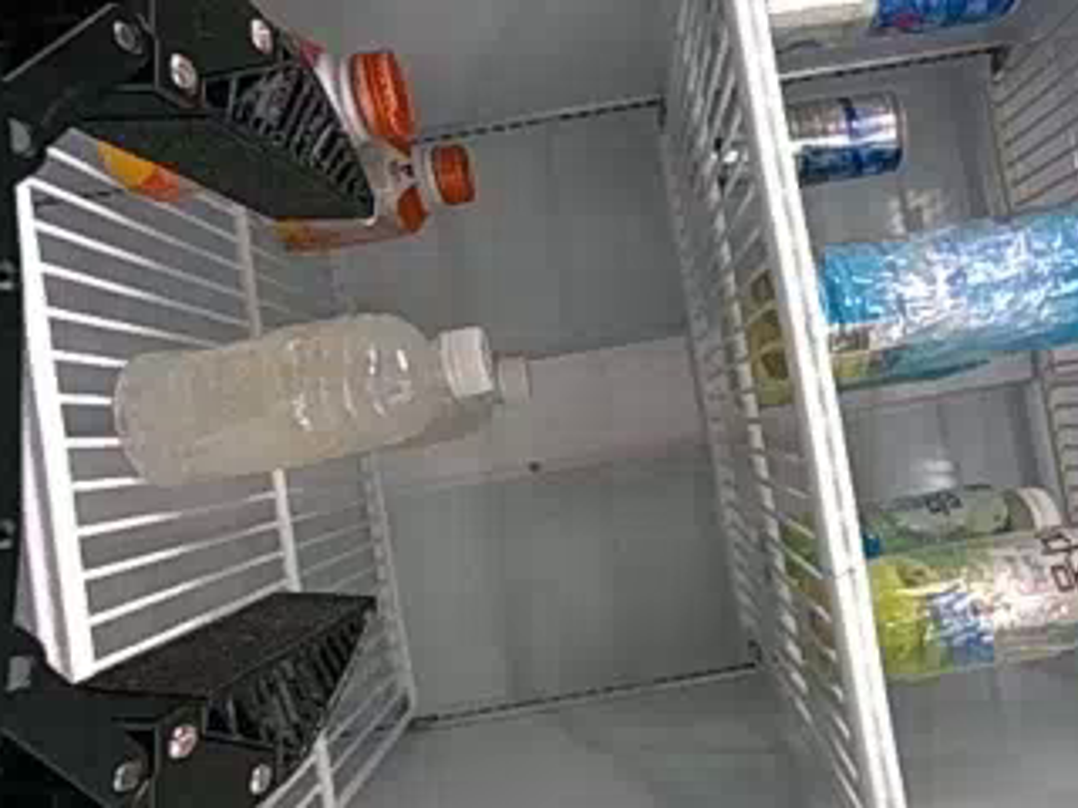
What's the grasp width for the bottle seen at (321,392)?
[a] 5.7cm
[b] 22.6cm
[c] 11.4cm
[a] 5.7cm
Guess the length of the bottle seen at (321,392).
[a] 21.7cm
[b] 15.0cm
[b] 15.0cm
